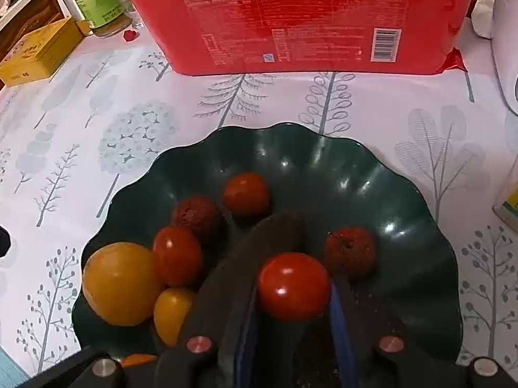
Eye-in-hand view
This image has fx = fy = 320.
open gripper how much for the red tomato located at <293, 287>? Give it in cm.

2.7 cm.

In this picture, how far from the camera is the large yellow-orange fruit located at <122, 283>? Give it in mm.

152 mm.

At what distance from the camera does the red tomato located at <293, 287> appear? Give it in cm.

10.9 cm.

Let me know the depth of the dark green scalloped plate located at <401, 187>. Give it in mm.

183 mm.

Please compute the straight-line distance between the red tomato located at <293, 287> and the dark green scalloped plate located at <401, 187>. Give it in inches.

4.2 in.

